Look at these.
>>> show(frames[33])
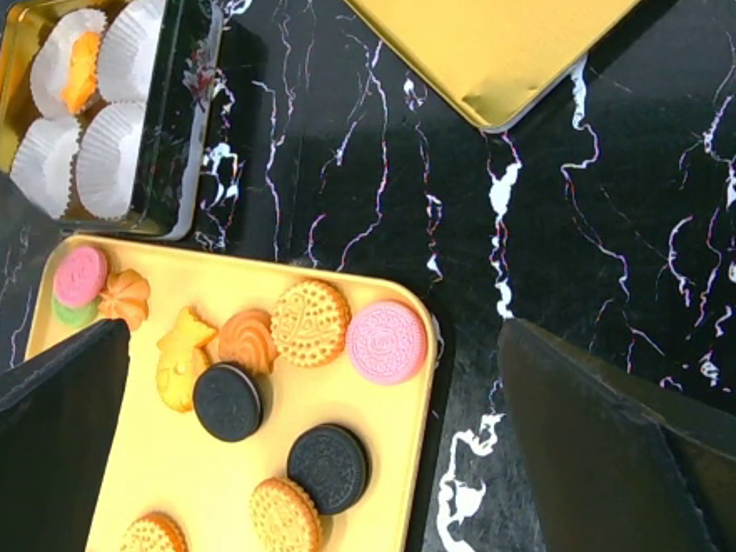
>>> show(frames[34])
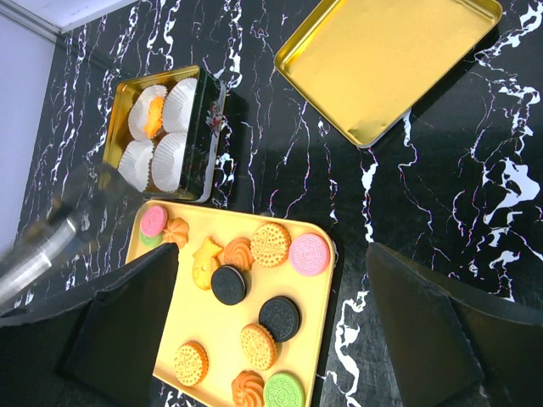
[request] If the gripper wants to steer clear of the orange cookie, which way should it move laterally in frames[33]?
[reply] Right.
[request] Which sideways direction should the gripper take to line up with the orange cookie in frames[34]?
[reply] Left.
